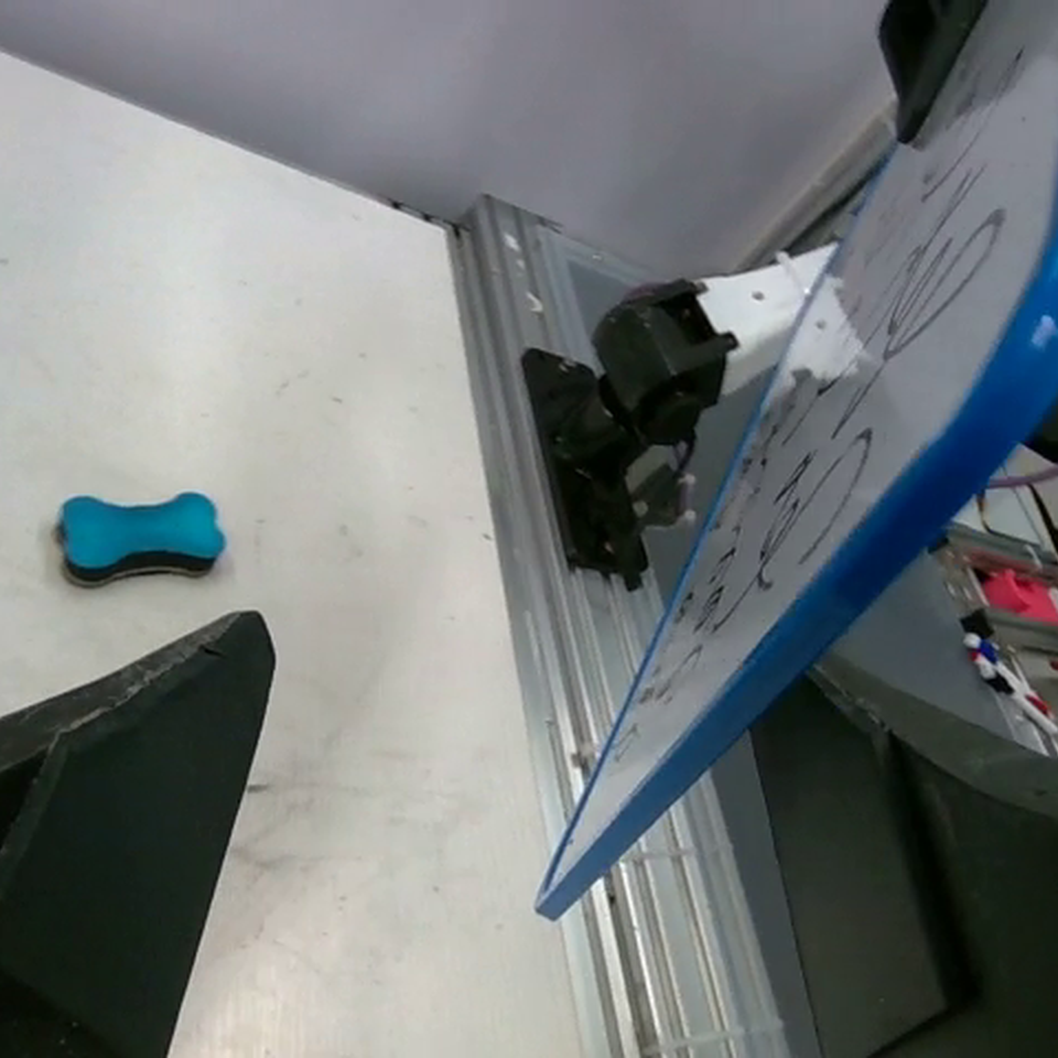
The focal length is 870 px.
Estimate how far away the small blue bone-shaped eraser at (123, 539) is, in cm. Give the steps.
Actual size ≈ 7.3 cm
Edges: (60, 542), (223, 535)
Size in the image = √((223 − 60)² + (542 − 535)²) = 163 px
Distance from the camera = focal length × actual size / size in the image = 870 × 7.3 / 163 = 39.0 cm
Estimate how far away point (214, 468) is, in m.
0.477
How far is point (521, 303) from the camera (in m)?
0.735
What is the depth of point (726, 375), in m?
0.556
